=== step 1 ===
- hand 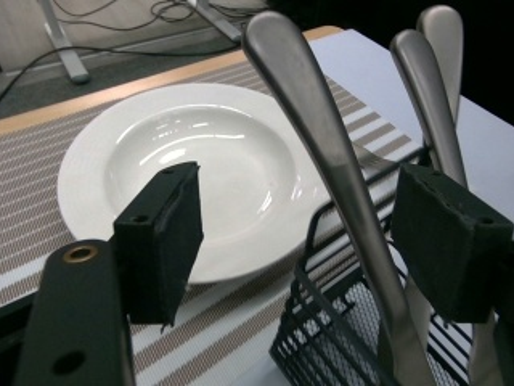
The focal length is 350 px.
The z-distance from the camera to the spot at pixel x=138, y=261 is 7.3 cm.
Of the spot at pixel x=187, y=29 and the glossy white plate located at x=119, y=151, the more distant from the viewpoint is the spot at pixel x=187, y=29.
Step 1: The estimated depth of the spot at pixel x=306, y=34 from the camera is 53.8 cm.
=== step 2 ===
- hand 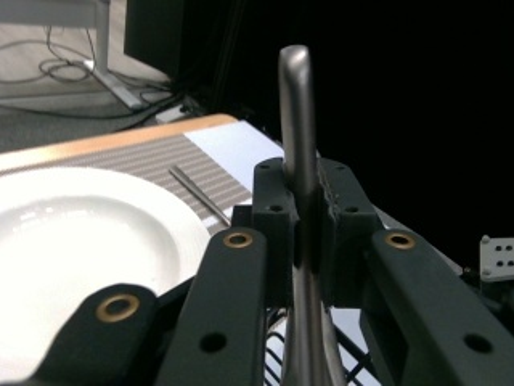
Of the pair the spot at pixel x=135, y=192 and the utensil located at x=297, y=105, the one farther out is the spot at pixel x=135, y=192.
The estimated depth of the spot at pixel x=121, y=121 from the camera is 165.9 cm.
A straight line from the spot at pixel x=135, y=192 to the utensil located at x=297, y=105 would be 28.1 cm long.
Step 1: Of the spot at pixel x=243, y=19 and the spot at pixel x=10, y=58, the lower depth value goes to the spot at pixel x=10, y=58.
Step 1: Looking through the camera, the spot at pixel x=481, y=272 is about 7.2 cm away.
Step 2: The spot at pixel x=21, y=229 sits 29.1 cm from the camera.
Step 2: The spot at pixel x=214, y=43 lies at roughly 174.1 cm from the camera.
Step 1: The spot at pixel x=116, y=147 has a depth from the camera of 29.8 cm.
